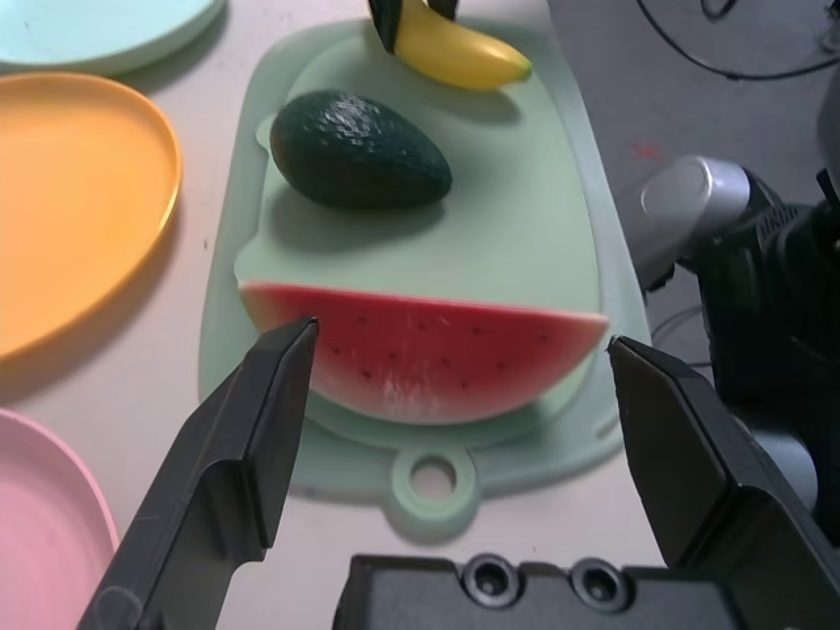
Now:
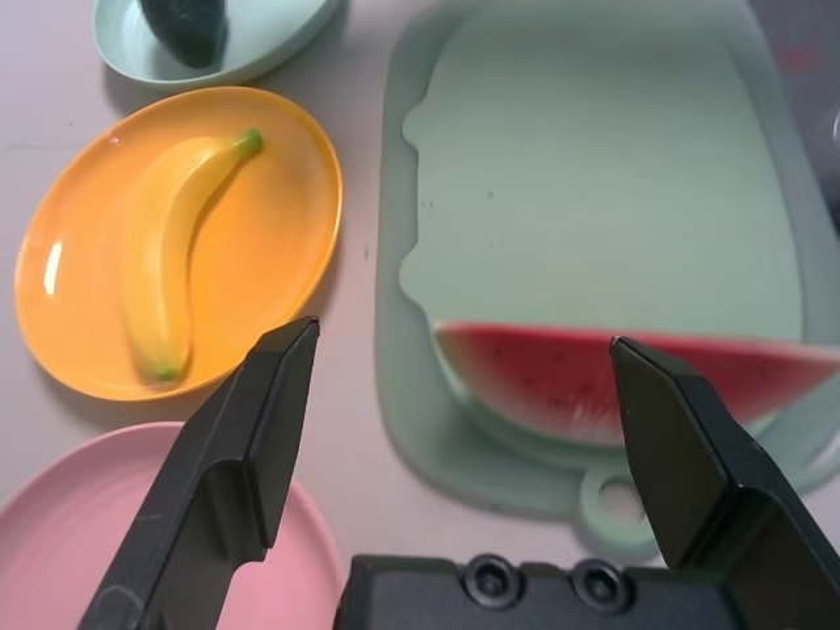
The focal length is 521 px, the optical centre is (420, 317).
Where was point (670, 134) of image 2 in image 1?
[500, 158]
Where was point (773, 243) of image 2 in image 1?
[579, 253]
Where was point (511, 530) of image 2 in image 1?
[324, 516]
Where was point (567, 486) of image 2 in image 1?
[379, 466]
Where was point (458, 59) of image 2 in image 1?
[318, 77]
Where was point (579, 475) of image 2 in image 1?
[391, 455]
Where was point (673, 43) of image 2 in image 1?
[508, 86]
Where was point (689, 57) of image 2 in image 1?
[520, 98]
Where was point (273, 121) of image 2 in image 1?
[118, 109]
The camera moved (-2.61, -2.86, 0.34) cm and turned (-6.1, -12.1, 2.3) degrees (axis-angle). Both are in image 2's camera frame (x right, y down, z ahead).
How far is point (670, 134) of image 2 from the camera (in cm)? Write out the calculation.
Same point in image 1: (500, 158)
Lens distortion: small
Without the rotation = (500, 158) rotated by (6.1, 12.1, -2.3) degrees = (616, 78)
Parallax in y = 78 - 134 = -56 px
Pixels from centre = 78 - 317 = -239 px
Depth = (focal length * move down - pixels from centre * move ahead) / parallax = (521 * (-2.86) - (-239) * 0.34) / (-56) = (-1490.06 - (-81.26)) / (-56) = -1408.8 / (-56) = 25.2 cm
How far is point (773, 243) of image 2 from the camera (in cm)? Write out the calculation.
Same point in image 1: (579, 253)
Lens distortion: small
Without the rotation = (579, 253) rotated by (6.1, 12.1, -2.3) degrees = (710, 177)
Parallax in y = 177 - 243 = -66 px
Pixels from centre = 177 - 317 = -140 px
Depth = (focal length * move down - pixels from centre * move ahead) / parallax = (521 * (-2.86) - (-140) * 0.34) / (-66) = (-1490.06 - (-47.6)) / (-66) = -1442.46 / (-66) = 21.9 cm
